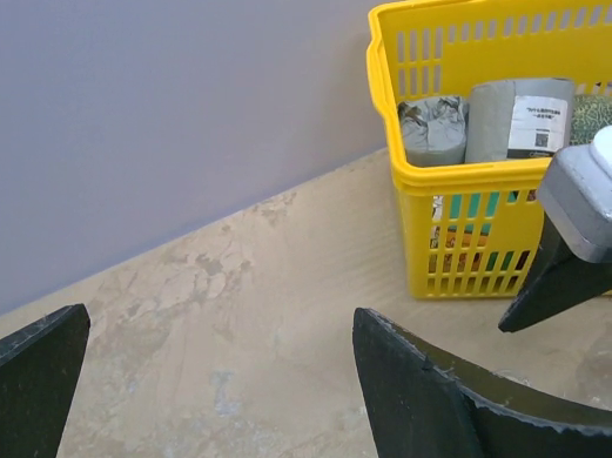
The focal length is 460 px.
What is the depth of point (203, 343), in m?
0.59
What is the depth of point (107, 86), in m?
0.53
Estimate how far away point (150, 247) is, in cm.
71.4
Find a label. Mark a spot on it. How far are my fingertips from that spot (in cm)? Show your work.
Where the fingertips would meet: at (218, 316), depth ≈ 14.8 cm
Label: at (537, 126), depth ≈ 48.9 cm
Forward = object depth - fingertip depth = 48.9 - 14.8 = 34.1 cm
Right of the fingertips ≈ 32.6 cm
Down from the fingertips ≈ -14.8 cm
Distance = √(forward² + right² + down²) = √(34.1² + 32.6² + (-14.8)²) = 49.4 cm
